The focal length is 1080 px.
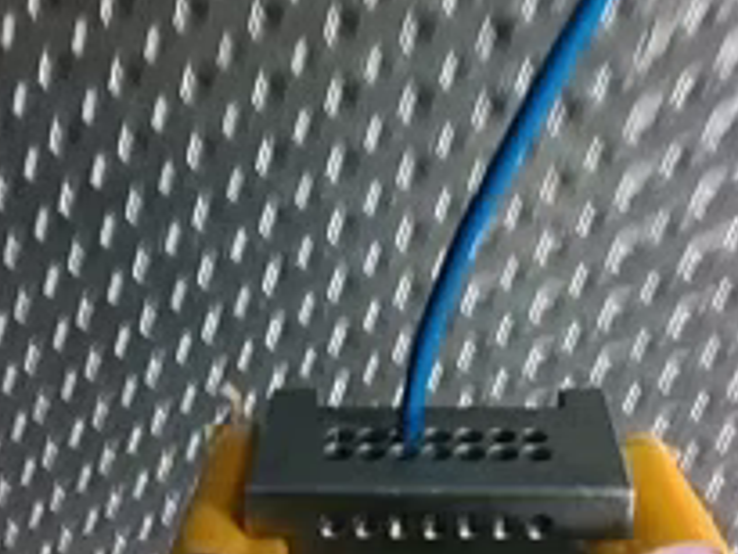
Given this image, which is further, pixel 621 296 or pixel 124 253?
pixel 124 253

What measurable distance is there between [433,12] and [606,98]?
50mm

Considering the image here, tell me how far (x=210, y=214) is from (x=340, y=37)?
6.7 cm

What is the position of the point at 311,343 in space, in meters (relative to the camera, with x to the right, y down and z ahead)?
(-0.018, 0.021, 0.335)

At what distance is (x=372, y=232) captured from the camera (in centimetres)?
31.2

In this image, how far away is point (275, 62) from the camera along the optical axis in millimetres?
293

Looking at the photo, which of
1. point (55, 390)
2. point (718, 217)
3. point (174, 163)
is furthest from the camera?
point (55, 390)

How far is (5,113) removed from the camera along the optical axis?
315mm

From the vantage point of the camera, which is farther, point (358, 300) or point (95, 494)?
point (95, 494)

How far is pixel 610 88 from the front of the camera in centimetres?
27.9

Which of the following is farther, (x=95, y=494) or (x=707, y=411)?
(x=95, y=494)

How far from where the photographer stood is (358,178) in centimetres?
30.5

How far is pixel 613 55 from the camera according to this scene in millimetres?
275

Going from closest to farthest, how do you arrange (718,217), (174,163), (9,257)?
(718,217) < (174,163) < (9,257)

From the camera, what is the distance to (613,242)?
300 millimetres

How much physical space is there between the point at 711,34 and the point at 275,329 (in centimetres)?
15.3

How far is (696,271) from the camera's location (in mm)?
300

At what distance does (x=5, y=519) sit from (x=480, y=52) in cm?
24.6

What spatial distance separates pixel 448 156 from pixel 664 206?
0.06m

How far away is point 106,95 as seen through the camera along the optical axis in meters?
0.31

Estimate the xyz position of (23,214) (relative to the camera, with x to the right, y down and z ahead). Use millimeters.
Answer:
(-103, -19, 330)

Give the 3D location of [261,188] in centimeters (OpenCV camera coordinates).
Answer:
(-3.1, -2.5, 31.2)

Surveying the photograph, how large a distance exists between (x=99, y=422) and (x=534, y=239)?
162mm
